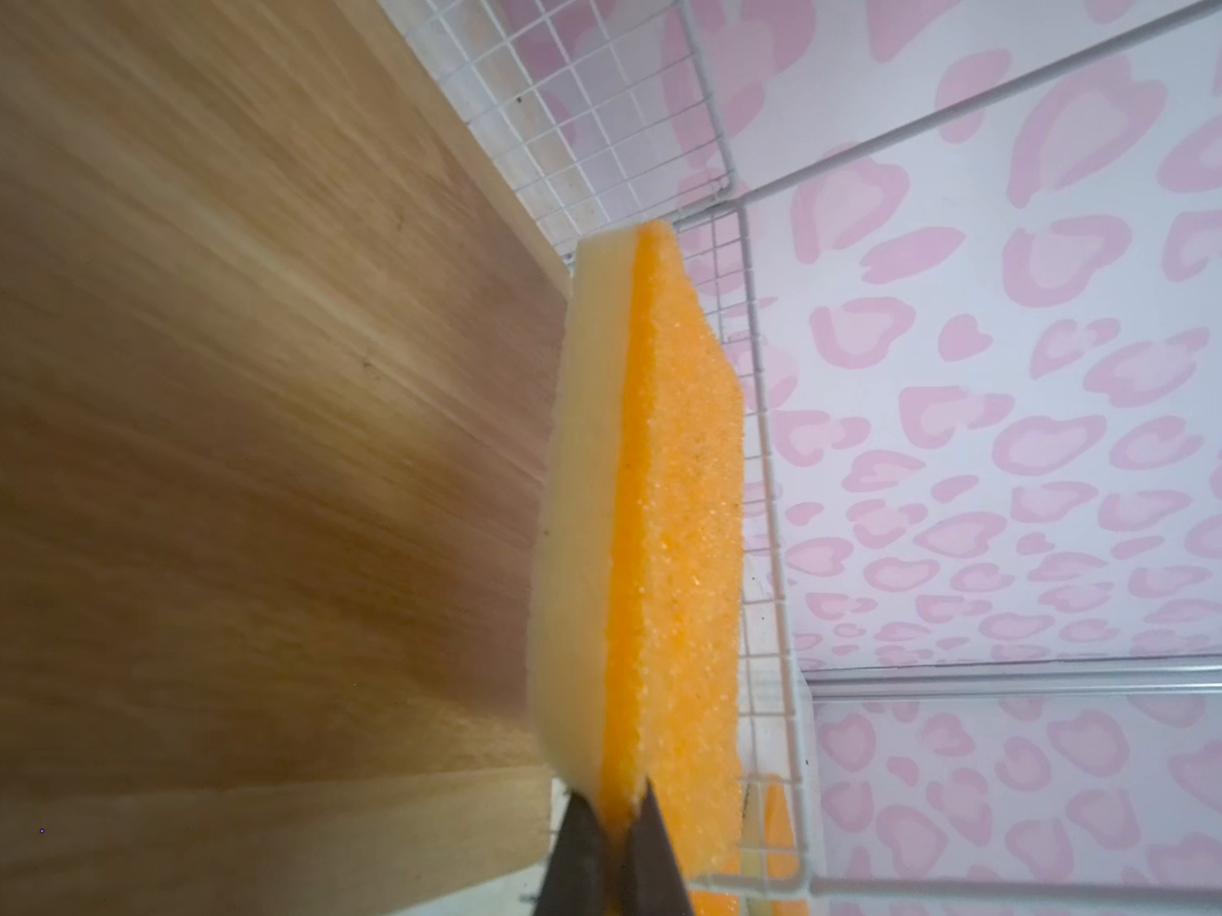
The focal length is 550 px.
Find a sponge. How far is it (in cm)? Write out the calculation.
Pixel: (636, 588)
Edges: (634, 818), (637, 228)
Apparent size = sqrt((637 - 634)^2 + (818 - 228)^2) = 590 px
Real size: about 9.4 cm
Depth = focal length * real size / apparent size = 550 * 9.4 / 590 = 8.8 cm
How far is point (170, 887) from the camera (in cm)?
7.3
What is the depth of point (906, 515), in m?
0.508
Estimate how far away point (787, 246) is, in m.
0.335
